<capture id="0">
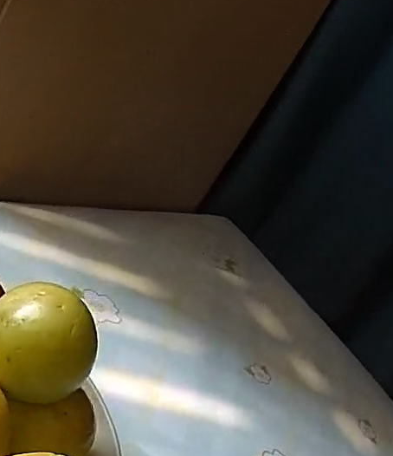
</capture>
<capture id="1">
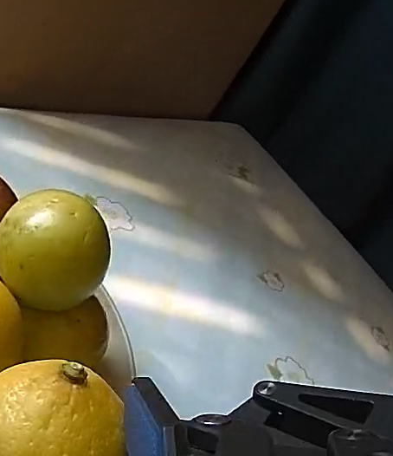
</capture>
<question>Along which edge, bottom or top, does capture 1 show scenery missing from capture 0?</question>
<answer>bottom</answer>
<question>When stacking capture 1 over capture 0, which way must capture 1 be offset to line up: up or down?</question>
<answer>down</answer>
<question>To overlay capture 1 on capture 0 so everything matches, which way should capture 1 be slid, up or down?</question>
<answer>down</answer>
